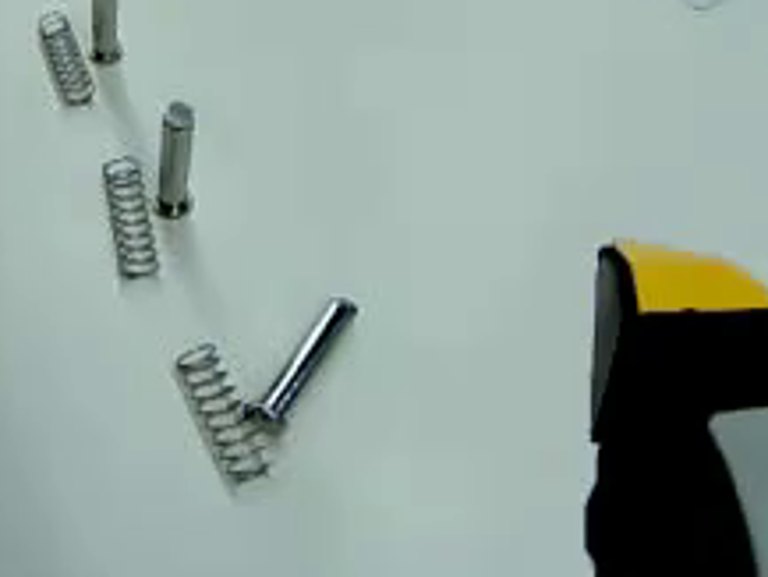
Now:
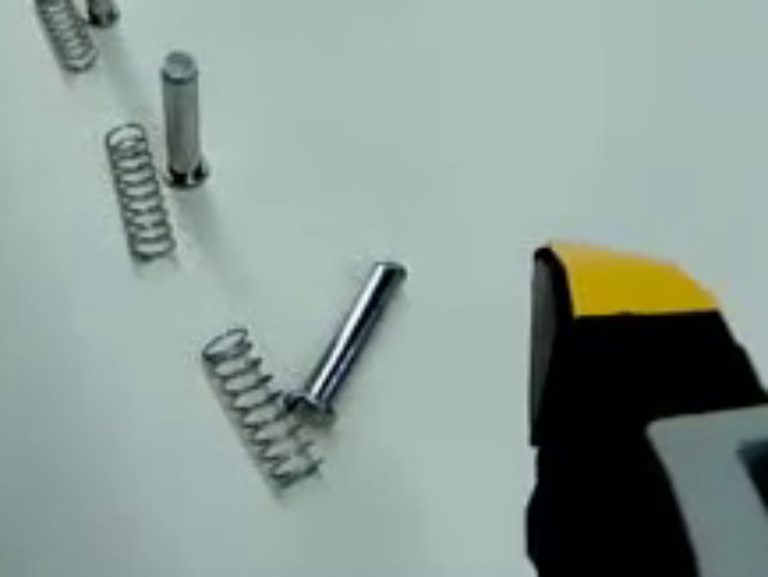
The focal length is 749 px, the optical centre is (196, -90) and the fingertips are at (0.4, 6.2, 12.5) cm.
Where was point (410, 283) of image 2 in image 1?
[360, 317]
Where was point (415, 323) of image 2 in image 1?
[362, 352]
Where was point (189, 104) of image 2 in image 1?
[182, 147]
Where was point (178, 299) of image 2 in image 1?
[158, 314]
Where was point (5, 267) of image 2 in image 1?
[4, 275]
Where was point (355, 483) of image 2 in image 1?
[300, 485]
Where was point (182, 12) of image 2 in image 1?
[182, 46]
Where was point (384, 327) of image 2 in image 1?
[334, 354]
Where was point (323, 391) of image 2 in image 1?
[278, 404]
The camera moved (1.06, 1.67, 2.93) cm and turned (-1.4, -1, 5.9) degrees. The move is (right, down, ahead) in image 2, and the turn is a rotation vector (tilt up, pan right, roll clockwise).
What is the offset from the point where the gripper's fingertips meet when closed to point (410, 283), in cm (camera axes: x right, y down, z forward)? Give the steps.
Match in image 1: (360, 317)
Lens distortion: too large to triangulate
Depth ≈ 21.6 cm
Right of the camera ≈ 7.0 cm
Down from the camera ≈ 12.2 cm
From the fingertips = (right, down, depth) − fingertips = (7.0, 12.2, 21.6) − (0.4, 6.2, 12.5) = (6.6, 6.0, 9.1) cm
Would the fingertips close on that exact spot? no
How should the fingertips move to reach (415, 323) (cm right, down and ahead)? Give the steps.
Match in image 1: (362, 352)
Lens distortion: too large to triangulate
Depth ≈ 20.3 cm
Right of the camera ≈ 6.9 cm
Down from the camera ≈ 13.0 cm
From the fingertips = (right, down, depth) − fingertips = (6.9, 13.0, 20.3) − (0.4, 6.2, 12.5) = (6.5, 6.8, 7.8) cm
Would the fingertips close on that exact spot? no
